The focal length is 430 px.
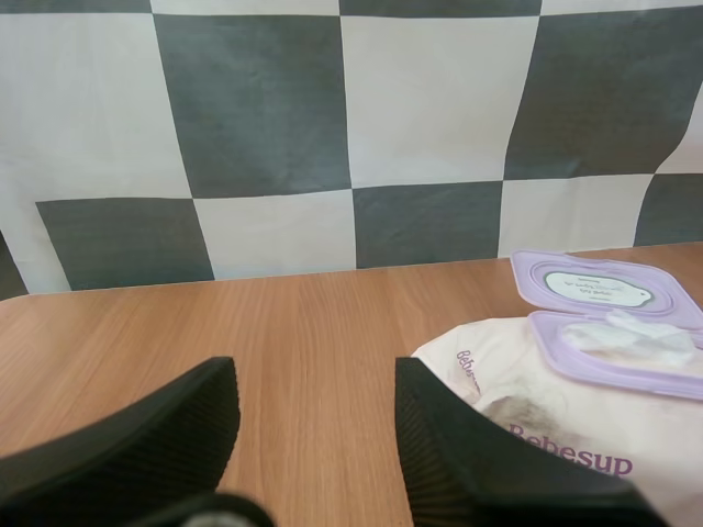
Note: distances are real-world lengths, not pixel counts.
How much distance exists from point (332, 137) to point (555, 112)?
19.9 cm

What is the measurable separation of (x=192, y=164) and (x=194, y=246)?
85 millimetres

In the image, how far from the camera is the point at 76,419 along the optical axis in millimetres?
297

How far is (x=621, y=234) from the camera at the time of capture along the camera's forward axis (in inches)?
18.02

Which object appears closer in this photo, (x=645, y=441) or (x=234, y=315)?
(x=645, y=441)

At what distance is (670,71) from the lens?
1.165ft

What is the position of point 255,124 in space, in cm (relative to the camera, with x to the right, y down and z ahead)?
(-9.2, -12.3, 37.9)

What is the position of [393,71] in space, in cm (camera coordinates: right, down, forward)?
(2.9, -16.1, 35.9)

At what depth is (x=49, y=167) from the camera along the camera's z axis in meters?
0.385

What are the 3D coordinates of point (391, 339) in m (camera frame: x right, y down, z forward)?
(0.028, 0.068, 0.376)

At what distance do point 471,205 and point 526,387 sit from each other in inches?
9.92

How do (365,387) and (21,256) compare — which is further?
(21,256)

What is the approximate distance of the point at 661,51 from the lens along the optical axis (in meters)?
0.345

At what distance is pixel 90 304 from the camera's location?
1.393 feet

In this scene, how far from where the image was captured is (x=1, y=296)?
0.441 meters

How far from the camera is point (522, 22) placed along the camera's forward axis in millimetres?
328

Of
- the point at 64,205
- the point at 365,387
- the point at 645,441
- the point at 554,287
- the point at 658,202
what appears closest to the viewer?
the point at 645,441

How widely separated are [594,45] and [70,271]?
52.9 centimetres

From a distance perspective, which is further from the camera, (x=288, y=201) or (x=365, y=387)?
(x=288, y=201)

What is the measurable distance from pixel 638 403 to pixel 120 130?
42.4 centimetres

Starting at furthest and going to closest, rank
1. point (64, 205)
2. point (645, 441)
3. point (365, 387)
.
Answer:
point (64, 205) → point (365, 387) → point (645, 441)

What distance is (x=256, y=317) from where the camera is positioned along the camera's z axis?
1.335ft

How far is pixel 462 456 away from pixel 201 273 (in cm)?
42.3
